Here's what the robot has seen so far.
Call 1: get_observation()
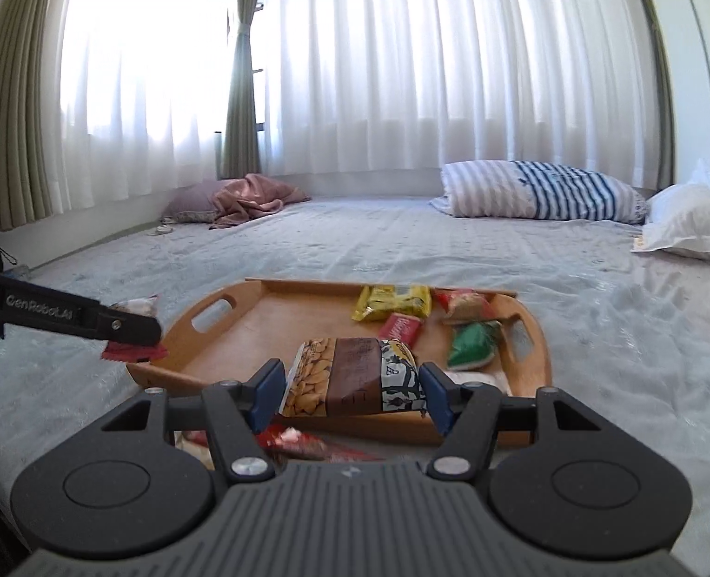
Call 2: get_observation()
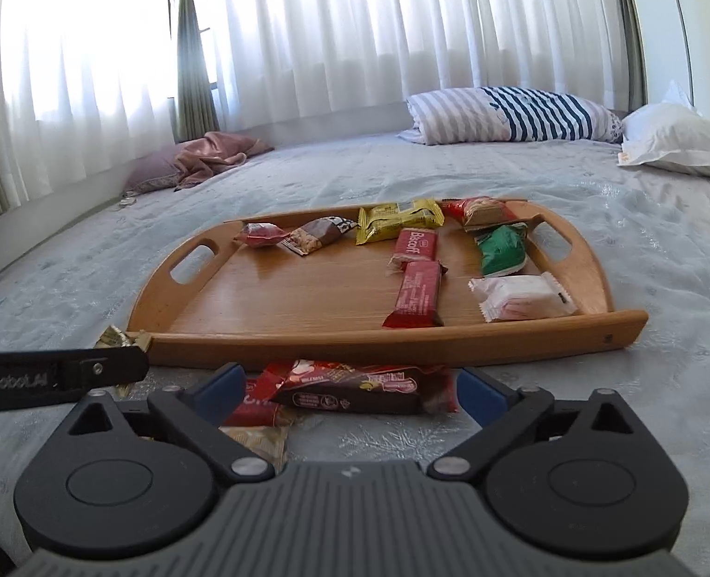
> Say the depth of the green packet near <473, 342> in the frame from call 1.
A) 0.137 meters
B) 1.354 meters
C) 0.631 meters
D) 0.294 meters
D
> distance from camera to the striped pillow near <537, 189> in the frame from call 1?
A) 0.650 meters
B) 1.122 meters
B
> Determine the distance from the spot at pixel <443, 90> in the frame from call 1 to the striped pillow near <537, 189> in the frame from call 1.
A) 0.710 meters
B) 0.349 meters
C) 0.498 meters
A
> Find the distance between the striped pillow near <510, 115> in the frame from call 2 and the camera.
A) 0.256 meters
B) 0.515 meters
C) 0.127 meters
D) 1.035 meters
D
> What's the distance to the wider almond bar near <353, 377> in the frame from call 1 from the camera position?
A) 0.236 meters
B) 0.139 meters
B
